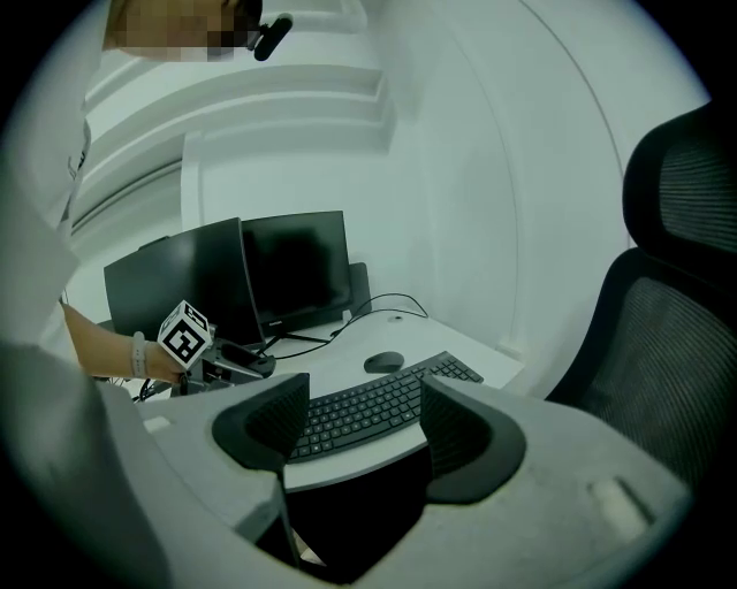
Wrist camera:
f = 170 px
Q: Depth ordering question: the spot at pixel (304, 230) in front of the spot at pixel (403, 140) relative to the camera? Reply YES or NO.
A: YES
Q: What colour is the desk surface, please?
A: White
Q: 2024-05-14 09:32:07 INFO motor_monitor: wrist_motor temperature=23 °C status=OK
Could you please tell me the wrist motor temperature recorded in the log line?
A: 23 °C
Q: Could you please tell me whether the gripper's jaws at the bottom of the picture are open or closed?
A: The gripper's jaws are open, with a gap between them.
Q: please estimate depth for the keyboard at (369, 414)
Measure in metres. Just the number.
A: 0.288
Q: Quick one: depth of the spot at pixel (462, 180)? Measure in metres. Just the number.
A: 0.519
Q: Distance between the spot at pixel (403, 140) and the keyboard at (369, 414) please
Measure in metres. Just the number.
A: 1.035
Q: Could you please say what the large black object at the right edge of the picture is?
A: An office chair
